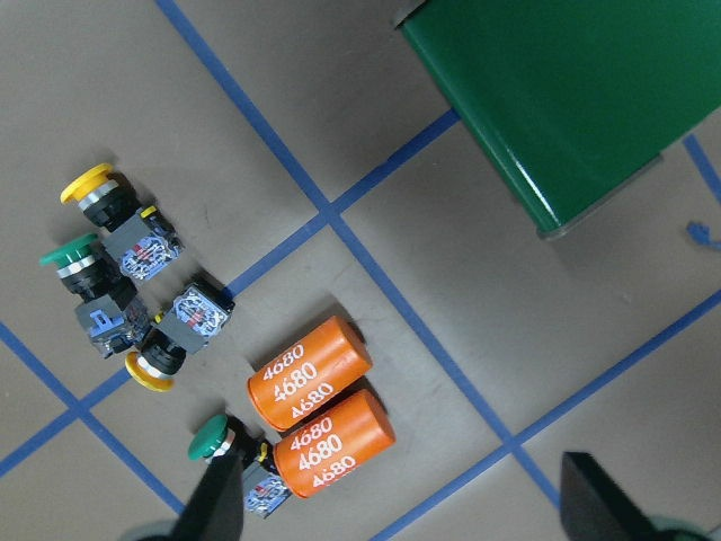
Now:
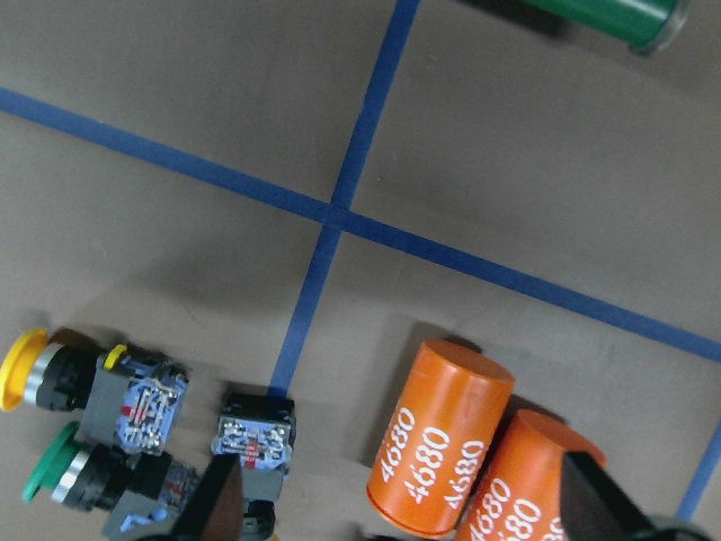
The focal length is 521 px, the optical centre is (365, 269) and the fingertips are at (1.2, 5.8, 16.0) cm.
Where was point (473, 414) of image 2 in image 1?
[337, 370]
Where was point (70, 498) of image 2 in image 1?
[68, 279]
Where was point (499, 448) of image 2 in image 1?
[339, 403]
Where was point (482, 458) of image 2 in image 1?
[327, 399]
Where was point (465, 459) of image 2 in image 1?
[318, 392]
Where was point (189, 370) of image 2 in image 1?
[183, 247]
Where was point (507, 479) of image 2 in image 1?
[333, 421]
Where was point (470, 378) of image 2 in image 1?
[348, 349]
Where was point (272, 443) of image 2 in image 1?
[211, 320]
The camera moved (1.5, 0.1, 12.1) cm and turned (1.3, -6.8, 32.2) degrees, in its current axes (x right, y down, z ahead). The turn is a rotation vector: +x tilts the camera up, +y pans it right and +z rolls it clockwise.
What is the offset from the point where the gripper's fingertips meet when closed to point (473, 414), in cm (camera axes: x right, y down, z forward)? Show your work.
Match in image 1: (337, 370)
Lens distortion: small
Without the rotation = (337, 370) rotated by (-1.3, 6.8, -32.2) degrees = (458, 365)
Shift in y = 365 - 414 = -49 px
Pixels from centre = 365 - 269 = 96 px
Depth = (focal length · move down - pixels from centre · move ahead) / shift = (521 · 0.1 - 96 · 12.1) / (-49) = (52.1 - 1161.6) / (-49) = -1109.5 / (-49) = 22.6 cm
Right of the camera = (x - centre x) · depth / focal length = (473 - 365) · 22.6 / 521 = 4.7 cm
Down from the camera = (y - centre y) · depth / focal length = (414 - 269) · 22.6 / 521 = 6.3 cm
From the fingertips = (right, down, depth) - fingertips = (4.7, 6.3, 22.6) - (1.2, 5.8, 16.0) = (3.5, 0.5, 6.6) cm
Between the fingers? no
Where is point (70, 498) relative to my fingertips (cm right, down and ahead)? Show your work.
Match in image 1: (68, 279)
Lens distortion: small
Without the rotation = (68, 279) rotated by (-1.3, 6.8, -32.2) degrees = (192, 422)
Shift in x = 192 - 70 = 122 px
Pixels from centre = 192 - 365 = -173 px
Depth = (focal length · move right - pixels from centre · move ahead) / shift = (521 · 1.5 - (-173) · 12.1) / 122 = (781.5 - (-2093.3)) / 122 = 2874.8 / 122 = 23.6 cm
Right of the camera = (x - centre x) · depth / focal length = (70 - 365) · 23.6 / 521 = -13.4 cm
Down from the camera = (y - centre y) · depth / focal length = (498 - 269) · 23.6 / 521 = 10.4 cm
From the fingertips = (right, down, depth) - fingertips = (-13.4, 10.4, 23.6) - (1.2, 5.8, 16.0) = (-14.6, 4.6, 7.6) cm
Between the fingers? no
